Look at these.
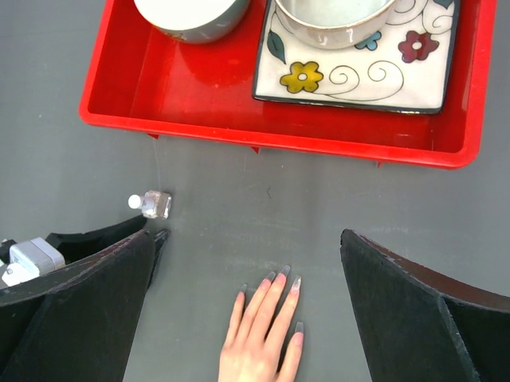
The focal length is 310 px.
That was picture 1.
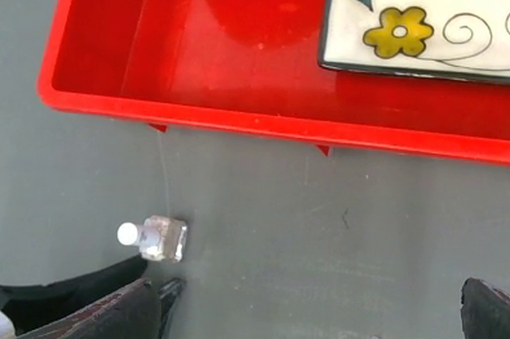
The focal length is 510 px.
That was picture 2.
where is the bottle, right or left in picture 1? left
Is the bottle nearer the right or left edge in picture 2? left
